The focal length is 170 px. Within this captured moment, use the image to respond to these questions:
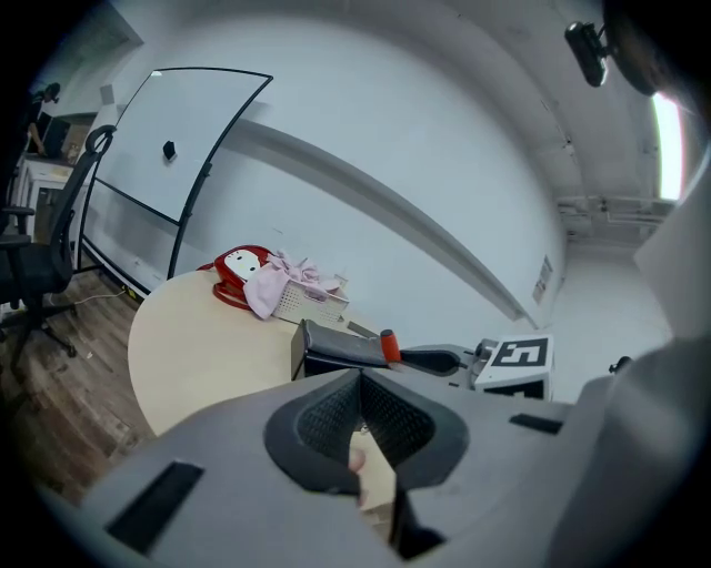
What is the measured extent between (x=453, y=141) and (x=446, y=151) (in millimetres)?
136

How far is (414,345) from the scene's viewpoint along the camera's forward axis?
1314mm

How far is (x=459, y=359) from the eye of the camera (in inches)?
7.36

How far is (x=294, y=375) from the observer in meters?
0.304

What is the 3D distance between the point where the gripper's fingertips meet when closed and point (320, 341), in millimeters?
266

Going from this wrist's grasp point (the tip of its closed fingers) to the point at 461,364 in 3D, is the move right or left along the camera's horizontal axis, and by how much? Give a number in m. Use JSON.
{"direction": "right", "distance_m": 0.123}

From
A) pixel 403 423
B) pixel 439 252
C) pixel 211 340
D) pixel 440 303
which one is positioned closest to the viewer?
pixel 403 423

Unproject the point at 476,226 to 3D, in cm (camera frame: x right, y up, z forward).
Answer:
(86.0, 41.5, 103.1)

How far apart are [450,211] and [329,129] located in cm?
88.6

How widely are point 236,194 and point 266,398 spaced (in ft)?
3.897

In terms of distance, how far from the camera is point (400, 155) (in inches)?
32.64

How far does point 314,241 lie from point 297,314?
23.37 inches

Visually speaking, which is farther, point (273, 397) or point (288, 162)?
point (288, 162)

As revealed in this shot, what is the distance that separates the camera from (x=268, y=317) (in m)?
0.478

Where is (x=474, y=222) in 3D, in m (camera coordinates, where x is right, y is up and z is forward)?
(0.846, 0.445, 1.021)

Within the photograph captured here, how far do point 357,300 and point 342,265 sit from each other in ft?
0.831

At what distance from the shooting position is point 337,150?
2.489ft

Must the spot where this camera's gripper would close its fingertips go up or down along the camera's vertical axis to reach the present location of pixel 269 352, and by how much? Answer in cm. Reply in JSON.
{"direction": "down", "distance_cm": 10.6}

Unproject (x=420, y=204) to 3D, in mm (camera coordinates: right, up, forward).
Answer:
(380, 478, 915)

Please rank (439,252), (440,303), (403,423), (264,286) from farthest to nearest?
(440,303)
(439,252)
(264,286)
(403,423)

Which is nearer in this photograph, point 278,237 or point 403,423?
point 403,423

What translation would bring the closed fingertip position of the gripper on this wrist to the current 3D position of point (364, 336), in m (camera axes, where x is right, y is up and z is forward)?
(0.026, -0.178, 0.603)

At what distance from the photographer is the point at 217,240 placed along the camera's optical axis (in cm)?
84.9

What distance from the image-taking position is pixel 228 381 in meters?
0.221

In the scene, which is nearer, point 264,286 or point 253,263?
point 264,286

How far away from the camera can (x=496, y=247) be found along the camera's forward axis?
1111 mm

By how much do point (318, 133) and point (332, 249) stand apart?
676mm
